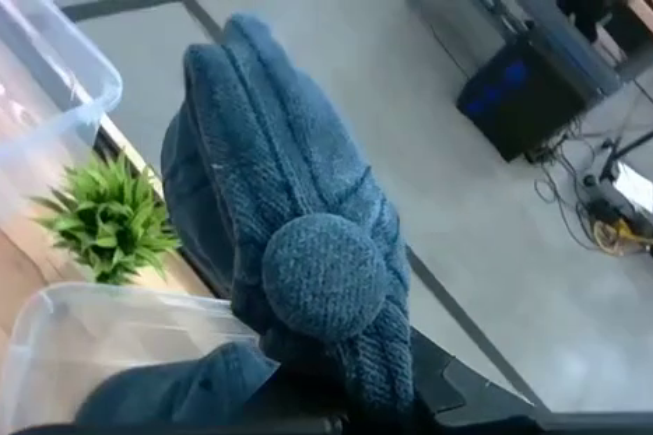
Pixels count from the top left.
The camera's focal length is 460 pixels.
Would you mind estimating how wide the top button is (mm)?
19 millimetres.
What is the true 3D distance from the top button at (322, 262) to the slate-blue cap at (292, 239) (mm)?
6 millimetres.
